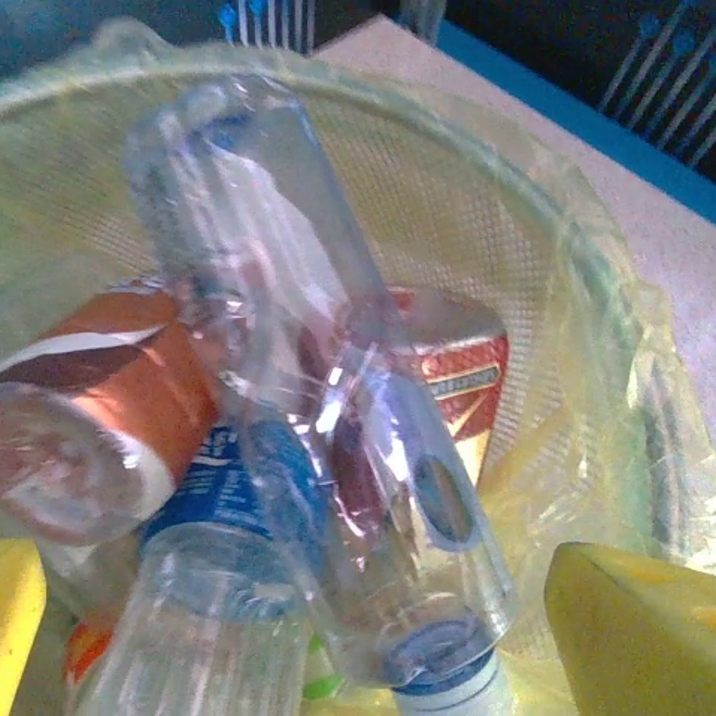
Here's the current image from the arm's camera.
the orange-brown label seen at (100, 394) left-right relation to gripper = left
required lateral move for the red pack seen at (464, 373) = right
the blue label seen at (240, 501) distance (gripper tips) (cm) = 8
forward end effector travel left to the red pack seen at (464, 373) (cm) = 10
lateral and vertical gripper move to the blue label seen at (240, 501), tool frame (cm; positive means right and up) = -2, -4
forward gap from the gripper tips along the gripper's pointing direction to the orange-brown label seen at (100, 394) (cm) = 5
